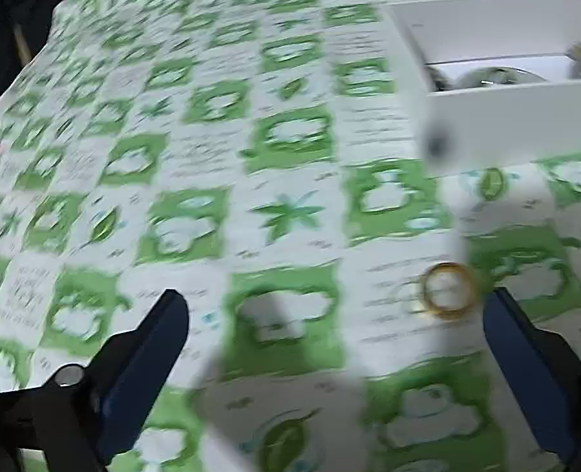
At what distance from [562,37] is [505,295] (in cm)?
21.0

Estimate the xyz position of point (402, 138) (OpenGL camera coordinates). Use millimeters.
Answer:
(55, 48, -185)

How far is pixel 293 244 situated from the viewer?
161mm

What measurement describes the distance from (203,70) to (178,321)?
0.712ft

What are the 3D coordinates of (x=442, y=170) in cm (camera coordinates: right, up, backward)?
(6.7, 2.8, -16.5)

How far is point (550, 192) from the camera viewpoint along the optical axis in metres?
0.148

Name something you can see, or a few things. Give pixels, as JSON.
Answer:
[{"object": "gold ring", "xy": [444, 289]}]

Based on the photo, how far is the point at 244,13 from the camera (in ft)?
1.042

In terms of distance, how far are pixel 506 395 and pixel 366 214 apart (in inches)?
3.56

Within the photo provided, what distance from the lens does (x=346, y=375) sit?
12.6 centimetres

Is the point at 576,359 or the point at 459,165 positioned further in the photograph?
the point at 459,165

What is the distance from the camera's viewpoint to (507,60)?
0.205 metres

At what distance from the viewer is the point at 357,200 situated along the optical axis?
0.168m

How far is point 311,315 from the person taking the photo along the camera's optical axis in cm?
14.2

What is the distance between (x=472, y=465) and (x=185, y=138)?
0.686ft

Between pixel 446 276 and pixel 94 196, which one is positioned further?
pixel 94 196

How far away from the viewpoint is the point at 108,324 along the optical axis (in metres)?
0.156

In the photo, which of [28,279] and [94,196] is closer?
[28,279]
